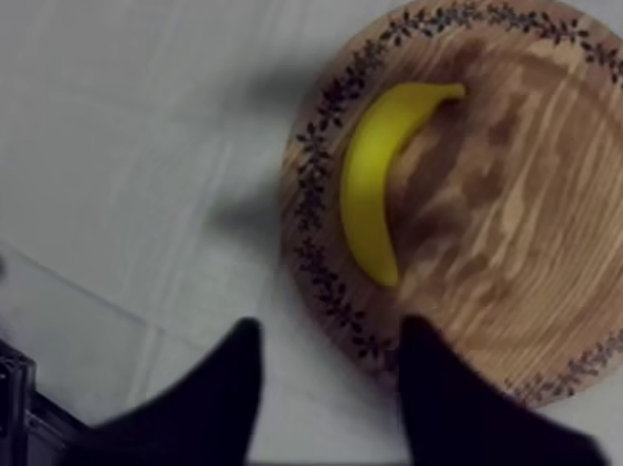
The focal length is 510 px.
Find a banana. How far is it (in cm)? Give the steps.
Location: (370, 182)
Edges: (356, 260), (419, 82)
Size in pixels = √((419 - 356)² + (260 - 82)²) = 189 px
Real size ≈ 13.0 cm
Distance from the camera = focal length × real size / size in pixels = 510 × 13.0 / 189 = 35.1 cm
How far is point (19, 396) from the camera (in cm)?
40.9
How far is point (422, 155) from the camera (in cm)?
36.2
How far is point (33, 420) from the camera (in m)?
0.424
